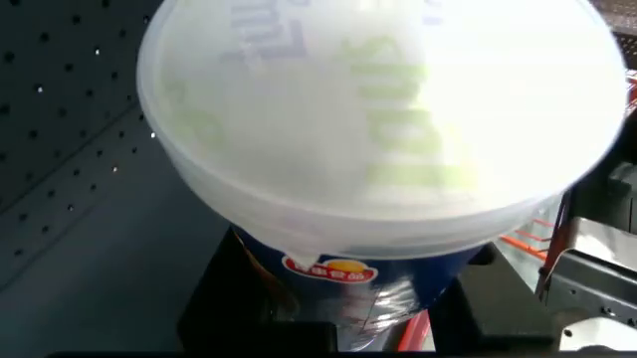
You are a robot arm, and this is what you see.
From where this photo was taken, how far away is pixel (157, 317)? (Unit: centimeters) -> Approximately 25.2 cm
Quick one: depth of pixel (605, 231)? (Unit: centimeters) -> Approximately 41.8 cm
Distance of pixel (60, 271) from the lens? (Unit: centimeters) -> Approximately 26.7 cm
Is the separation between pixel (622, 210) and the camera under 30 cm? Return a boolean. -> False
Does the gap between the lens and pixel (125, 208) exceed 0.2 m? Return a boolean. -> True
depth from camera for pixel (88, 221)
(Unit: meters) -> Approximately 0.292 m
